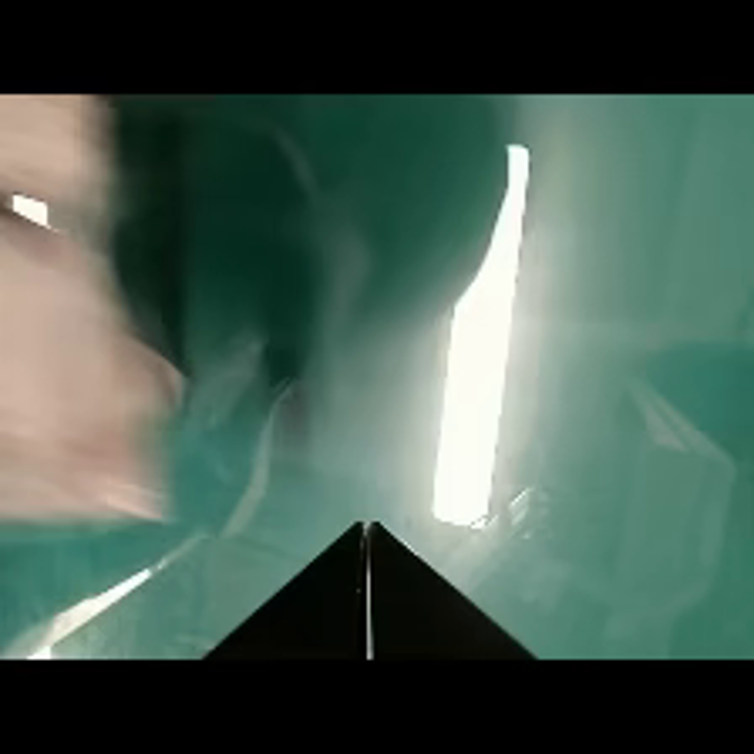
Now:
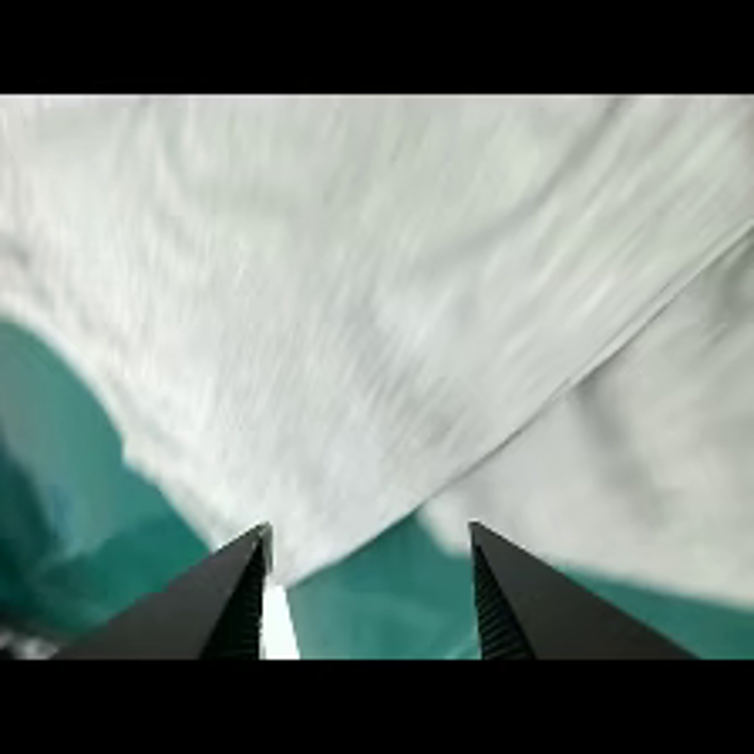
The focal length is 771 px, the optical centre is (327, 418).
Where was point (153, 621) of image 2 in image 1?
on the gripper
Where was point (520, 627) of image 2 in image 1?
on the gripper
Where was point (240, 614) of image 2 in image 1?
on the gripper
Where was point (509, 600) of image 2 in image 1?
on the gripper
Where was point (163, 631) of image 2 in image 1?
on the gripper
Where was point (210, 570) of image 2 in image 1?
on the gripper
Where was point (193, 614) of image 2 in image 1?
on the gripper
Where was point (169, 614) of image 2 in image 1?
on the gripper
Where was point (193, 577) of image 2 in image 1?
on the gripper
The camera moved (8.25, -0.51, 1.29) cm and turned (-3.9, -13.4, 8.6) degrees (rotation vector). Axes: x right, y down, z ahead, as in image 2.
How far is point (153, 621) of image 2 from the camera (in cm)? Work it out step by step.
Same point in image 1: it moves with the camera, so can't triangulate
Depth by eye ≈ 14.0 cm
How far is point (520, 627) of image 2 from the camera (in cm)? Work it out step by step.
Same point in image 1: it moves with the camera, so can't triangulate
Depth by eye ≈ 15.1 cm
